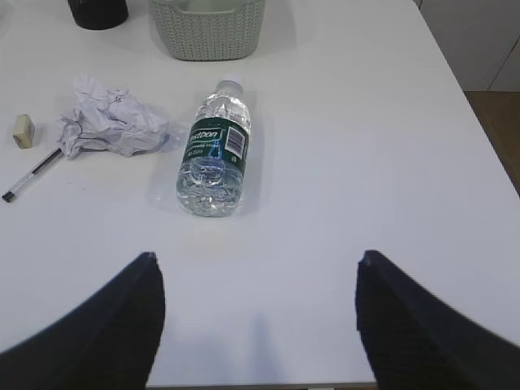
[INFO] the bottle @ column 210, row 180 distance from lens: 357 mm
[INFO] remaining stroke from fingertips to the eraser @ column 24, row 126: 327 mm
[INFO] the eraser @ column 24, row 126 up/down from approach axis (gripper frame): 54 mm down
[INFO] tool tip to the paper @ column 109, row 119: 355 mm
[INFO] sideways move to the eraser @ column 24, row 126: 246 mm to the left
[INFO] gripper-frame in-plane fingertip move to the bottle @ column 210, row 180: 39 mm to the left, 75 mm down
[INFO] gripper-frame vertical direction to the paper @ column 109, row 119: down
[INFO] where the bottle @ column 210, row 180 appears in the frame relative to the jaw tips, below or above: above
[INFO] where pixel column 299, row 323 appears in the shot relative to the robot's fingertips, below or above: below
